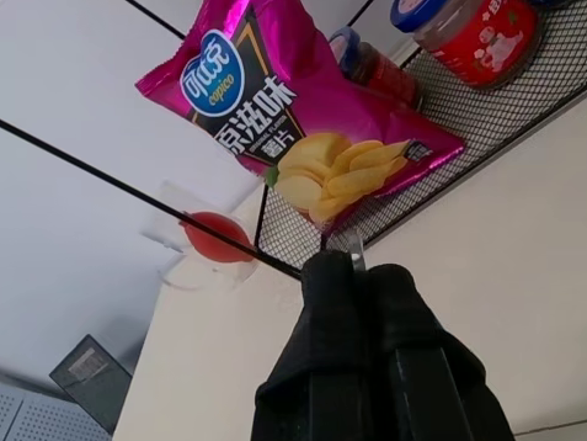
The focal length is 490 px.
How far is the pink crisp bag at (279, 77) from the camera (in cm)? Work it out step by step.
True size: about 18.6 cm
Opposite edges: (199, 17), (416, 180)
Apparent size = sqrt((416 - 199)^2 + (180 - 17)^2) = 271 px
Depth = focal length * true size / apparent size = 490 * 18.6 / 271 = 33.6 cm
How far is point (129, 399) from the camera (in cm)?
75.6
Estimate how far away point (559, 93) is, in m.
0.278
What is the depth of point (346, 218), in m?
0.407
